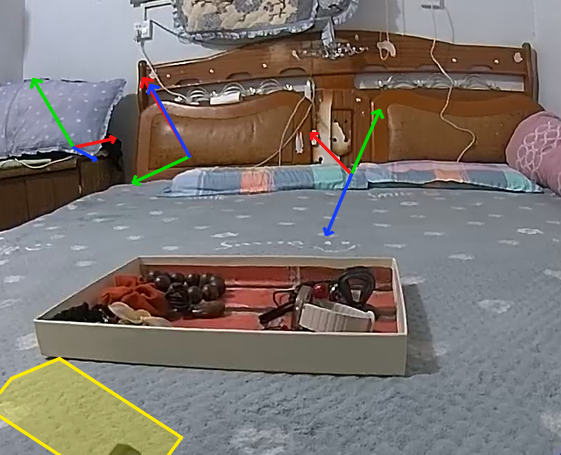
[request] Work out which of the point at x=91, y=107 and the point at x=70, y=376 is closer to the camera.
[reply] the point at x=70, y=376
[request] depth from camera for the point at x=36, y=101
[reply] 2.07m
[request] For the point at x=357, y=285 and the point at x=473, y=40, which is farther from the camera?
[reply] the point at x=473, y=40
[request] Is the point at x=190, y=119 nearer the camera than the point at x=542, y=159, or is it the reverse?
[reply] the point at x=542, y=159
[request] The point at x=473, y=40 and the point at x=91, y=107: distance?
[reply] 1.72m
